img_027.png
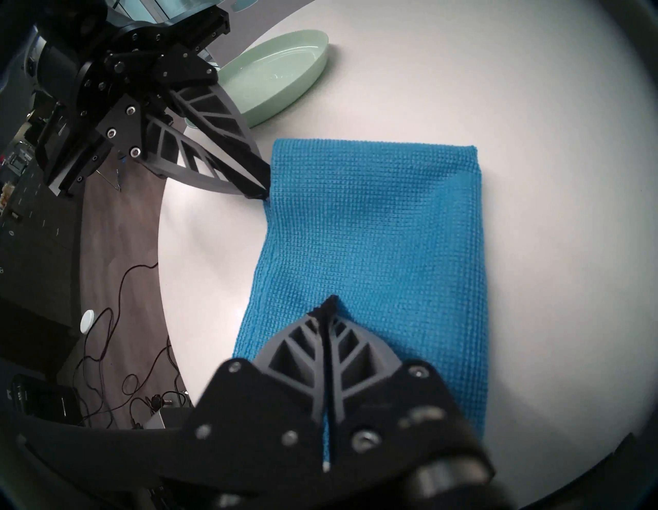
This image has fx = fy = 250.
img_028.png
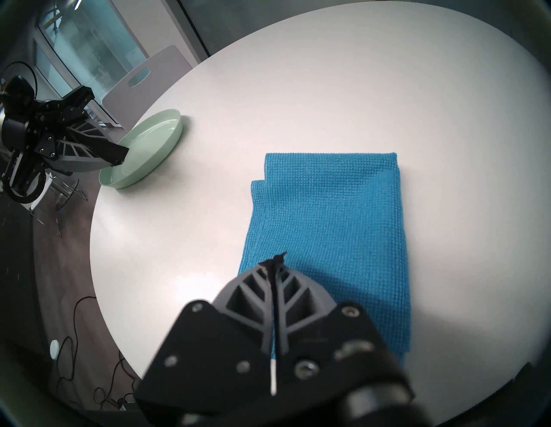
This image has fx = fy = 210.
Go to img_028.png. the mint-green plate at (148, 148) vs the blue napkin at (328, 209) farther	the mint-green plate
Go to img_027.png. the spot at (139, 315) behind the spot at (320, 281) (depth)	1.158m
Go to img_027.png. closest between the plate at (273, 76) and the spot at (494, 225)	the spot at (494, 225)
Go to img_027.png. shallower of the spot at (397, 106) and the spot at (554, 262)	the spot at (554, 262)
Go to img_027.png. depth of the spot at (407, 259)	0.116m
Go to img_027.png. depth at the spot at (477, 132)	0.143m
